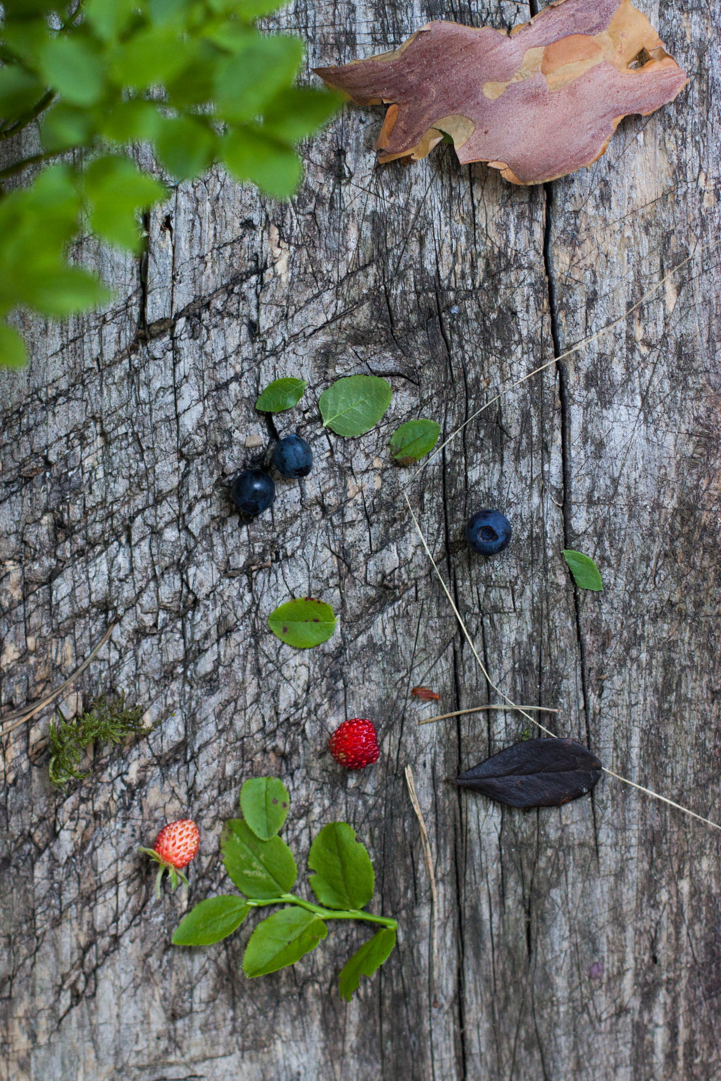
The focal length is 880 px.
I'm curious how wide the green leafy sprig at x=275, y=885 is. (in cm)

3.8 centimeters.

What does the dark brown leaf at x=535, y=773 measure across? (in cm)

1.3 centimeters.

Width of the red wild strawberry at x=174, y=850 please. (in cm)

1.0 centimeters.

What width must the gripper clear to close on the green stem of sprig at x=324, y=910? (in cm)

0.2 centimeters.

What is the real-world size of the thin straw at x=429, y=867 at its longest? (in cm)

4.6 centimeters.

